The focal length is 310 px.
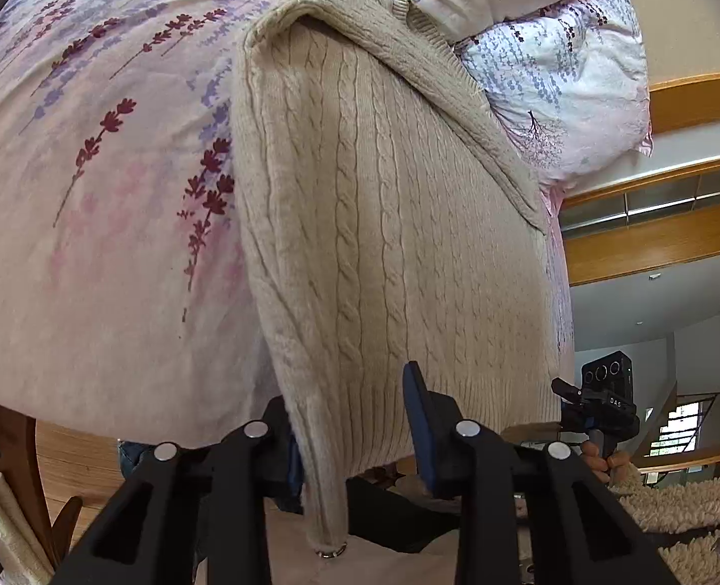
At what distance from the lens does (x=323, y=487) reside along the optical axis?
0.077 m

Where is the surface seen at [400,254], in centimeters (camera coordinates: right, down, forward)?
(2.2, -2.0, 16.5)

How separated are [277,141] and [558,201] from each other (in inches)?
35.60

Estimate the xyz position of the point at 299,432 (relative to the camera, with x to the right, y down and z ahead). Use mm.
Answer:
(-17, 39, 78)

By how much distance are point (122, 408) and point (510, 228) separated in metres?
0.384

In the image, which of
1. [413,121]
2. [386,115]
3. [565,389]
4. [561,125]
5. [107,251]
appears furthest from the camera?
[561,125]

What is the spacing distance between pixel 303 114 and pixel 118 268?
10.5cm

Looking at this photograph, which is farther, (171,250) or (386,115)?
(386,115)

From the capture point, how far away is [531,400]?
0.998 ft

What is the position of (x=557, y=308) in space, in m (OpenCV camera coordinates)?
(0.367, 0.029, 0.490)

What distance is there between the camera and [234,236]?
0.113 meters

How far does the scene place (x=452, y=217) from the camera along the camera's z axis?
0.224 meters

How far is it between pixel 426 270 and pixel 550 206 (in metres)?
0.639

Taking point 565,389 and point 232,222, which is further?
point 565,389

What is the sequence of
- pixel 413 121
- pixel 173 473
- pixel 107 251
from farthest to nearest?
pixel 413 121 → pixel 107 251 → pixel 173 473

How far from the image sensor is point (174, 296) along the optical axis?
9.3 centimetres

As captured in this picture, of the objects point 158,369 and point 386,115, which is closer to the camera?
point 158,369

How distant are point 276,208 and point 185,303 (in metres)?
0.046

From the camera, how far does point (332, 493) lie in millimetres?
79

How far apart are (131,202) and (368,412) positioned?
0.427 feet

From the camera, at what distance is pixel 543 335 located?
1.228 ft

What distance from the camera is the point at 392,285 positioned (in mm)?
156

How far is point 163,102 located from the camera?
9.4 centimetres
